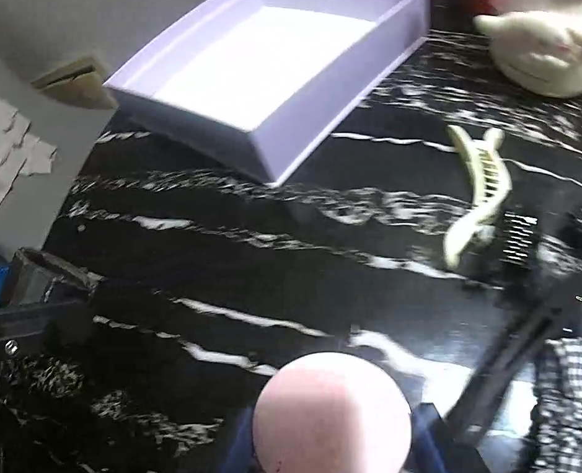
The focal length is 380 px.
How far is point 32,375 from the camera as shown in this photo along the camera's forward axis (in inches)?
10.64

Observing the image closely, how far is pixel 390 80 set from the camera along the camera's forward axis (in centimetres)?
30.8

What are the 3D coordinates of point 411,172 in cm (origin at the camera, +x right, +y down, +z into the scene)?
(8.2, -4.7, 25.5)

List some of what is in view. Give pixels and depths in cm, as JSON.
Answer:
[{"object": "pink puff", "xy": [332, 429], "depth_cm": 10.0}, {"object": "white box", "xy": [273, 63], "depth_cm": 35.8}]

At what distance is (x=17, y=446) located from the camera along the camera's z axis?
24.3 cm

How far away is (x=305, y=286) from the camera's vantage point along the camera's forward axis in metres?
0.235

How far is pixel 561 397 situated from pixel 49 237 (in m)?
0.448

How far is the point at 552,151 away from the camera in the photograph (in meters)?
0.235

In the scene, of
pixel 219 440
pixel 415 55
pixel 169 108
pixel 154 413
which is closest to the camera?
pixel 219 440

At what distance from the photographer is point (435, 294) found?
0.210 meters

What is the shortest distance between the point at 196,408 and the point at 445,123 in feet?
0.885

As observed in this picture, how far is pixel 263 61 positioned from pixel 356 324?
28.5 centimetres

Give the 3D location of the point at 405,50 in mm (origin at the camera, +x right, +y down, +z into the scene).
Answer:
(97, -176, 310)

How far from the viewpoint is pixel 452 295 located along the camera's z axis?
207 mm

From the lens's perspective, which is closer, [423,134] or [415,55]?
[423,134]

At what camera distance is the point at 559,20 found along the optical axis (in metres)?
0.178

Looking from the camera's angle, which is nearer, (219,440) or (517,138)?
(219,440)

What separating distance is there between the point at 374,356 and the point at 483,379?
0.210ft
